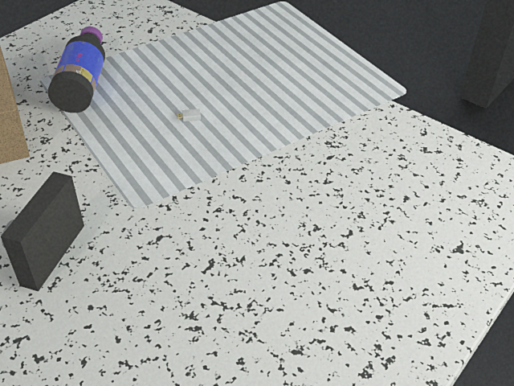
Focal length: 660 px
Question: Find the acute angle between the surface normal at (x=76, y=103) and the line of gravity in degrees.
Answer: 90 deg

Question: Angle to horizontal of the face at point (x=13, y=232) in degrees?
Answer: 0 deg

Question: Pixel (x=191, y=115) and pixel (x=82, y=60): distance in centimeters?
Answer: 15.3 cm

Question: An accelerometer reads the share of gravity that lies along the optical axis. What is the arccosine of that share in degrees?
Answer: 45 deg

